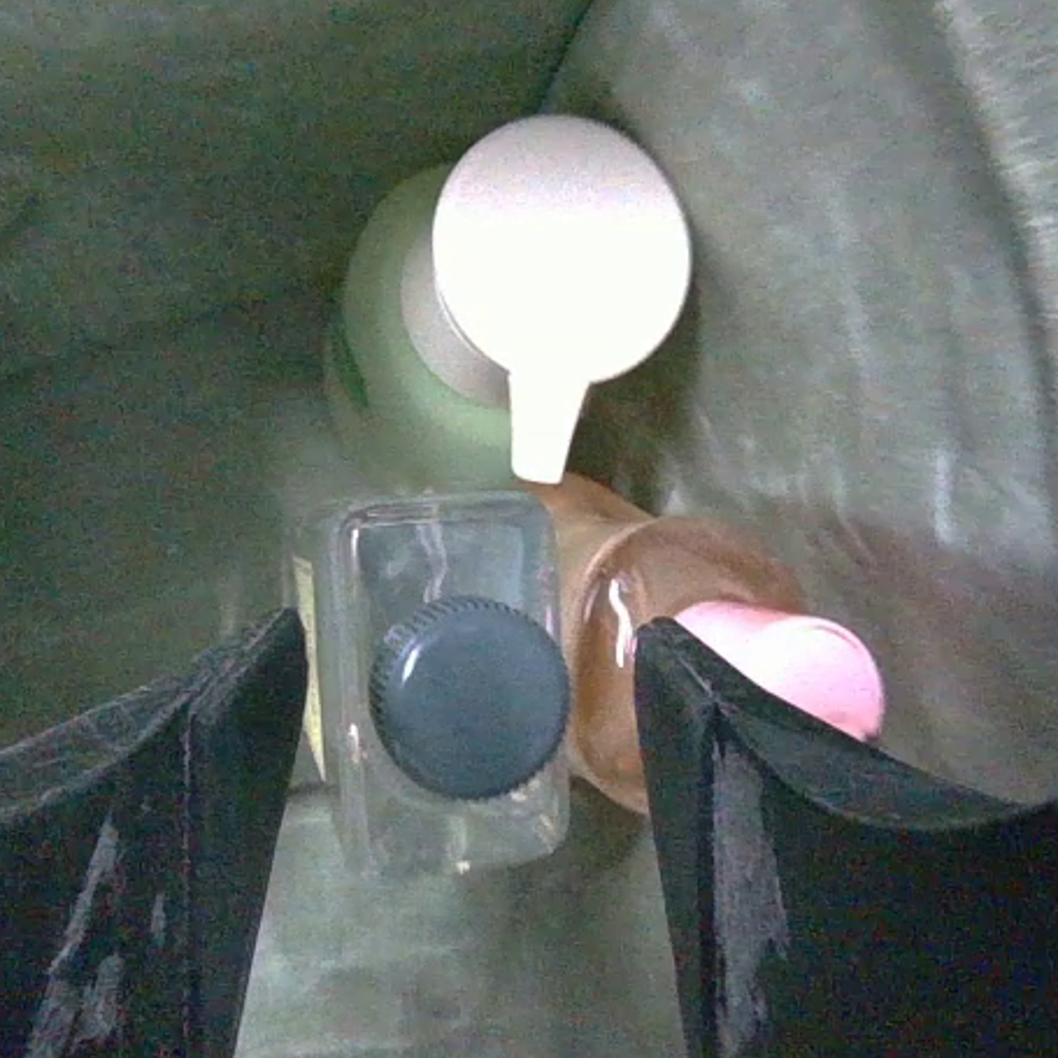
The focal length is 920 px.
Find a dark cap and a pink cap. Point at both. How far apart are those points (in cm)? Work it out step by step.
Dark cap: at (468, 696), depth ~ 16.2 cm
Pink cap: at (768, 656), depth ~ 15.1 cm
Offset in the image plane ~ 5.1 cm
Depth offset = 16.2 - 15.1 = 1.1 cm
Total distance = sqrt(offset in the image plane**2 + depth offset**2) = sqrt(5.1**2 + 1.1**2) = 5.2 cm
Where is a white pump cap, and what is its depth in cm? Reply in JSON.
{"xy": [547, 261], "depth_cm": 16.4}
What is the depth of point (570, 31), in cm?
16.6
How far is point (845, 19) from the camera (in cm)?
10.3
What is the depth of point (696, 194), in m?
0.162
